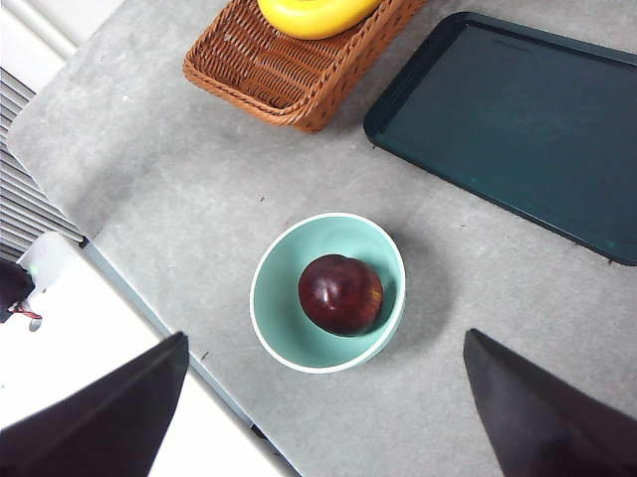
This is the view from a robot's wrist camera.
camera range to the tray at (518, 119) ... 37.8 cm
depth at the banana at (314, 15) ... 45.7 cm
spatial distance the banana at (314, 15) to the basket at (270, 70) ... 8.1 cm
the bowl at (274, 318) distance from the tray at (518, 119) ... 26.0 cm
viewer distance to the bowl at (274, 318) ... 35.1 cm
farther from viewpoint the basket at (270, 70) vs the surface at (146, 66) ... the surface at (146, 66)
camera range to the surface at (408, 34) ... 46.6 cm
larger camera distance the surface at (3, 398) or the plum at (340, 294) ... the surface at (3, 398)
